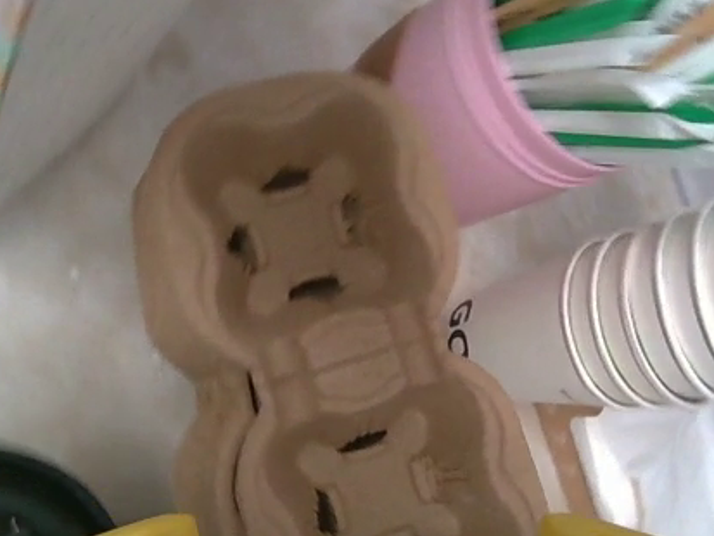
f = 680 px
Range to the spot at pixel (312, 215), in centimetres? 28.9
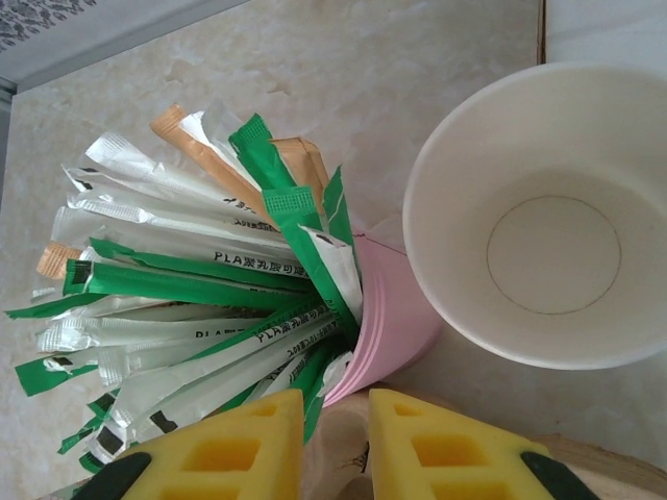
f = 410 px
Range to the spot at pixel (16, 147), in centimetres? 61.9
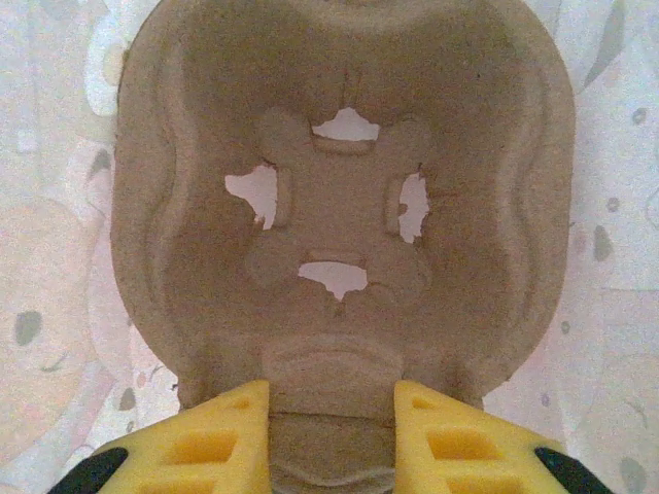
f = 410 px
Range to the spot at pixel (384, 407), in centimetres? 8.8
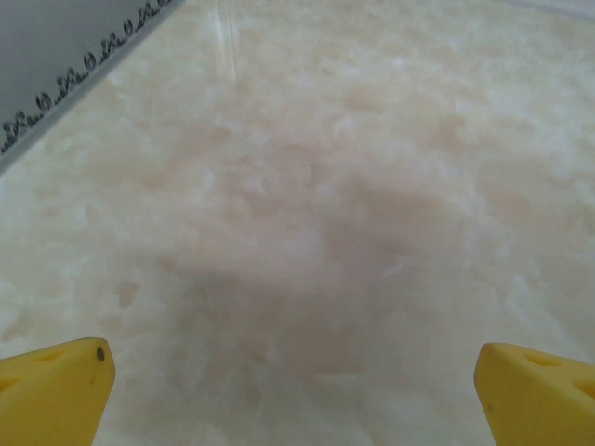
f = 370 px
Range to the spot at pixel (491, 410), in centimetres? 8.7
